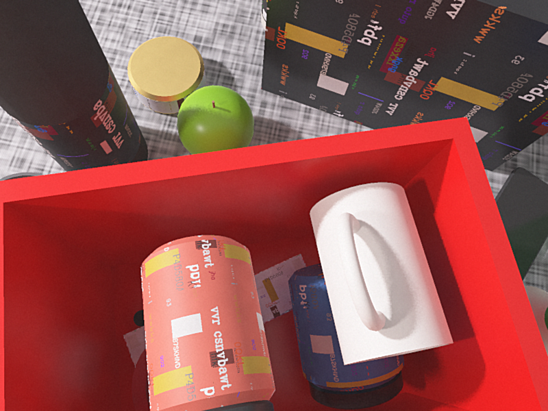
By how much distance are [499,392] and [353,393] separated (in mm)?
110

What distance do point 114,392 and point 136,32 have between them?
16.12 inches

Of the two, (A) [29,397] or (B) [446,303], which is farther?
(B) [446,303]

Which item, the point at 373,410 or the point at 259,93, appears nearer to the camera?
the point at 373,410

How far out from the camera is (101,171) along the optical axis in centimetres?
26.2

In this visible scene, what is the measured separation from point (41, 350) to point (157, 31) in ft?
1.354

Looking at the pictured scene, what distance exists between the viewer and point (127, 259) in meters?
0.441

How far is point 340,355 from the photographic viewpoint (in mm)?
346

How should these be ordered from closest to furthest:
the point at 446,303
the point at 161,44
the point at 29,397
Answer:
1. the point at 29,397
2. the point at 446,303
3. the point at 161,44

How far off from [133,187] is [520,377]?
24.9 centimetres

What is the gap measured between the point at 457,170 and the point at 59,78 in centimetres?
26.8

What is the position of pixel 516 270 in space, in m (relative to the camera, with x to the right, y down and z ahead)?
(0.142, 0.038, 0.261)

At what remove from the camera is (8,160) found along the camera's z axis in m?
0.489

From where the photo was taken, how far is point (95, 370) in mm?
365

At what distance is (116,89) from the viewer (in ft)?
1.230

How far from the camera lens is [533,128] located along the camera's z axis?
430 mm

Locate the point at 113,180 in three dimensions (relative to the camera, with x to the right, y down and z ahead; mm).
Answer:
(-94, -15, 261)

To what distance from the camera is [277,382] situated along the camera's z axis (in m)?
0.437

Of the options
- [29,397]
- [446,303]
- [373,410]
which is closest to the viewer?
[29,397]

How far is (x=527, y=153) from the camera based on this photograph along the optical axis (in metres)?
0.535

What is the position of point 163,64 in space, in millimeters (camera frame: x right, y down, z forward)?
(-124, -158, 498)

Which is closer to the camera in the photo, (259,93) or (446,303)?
(446,303)

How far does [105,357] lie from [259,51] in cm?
38.5
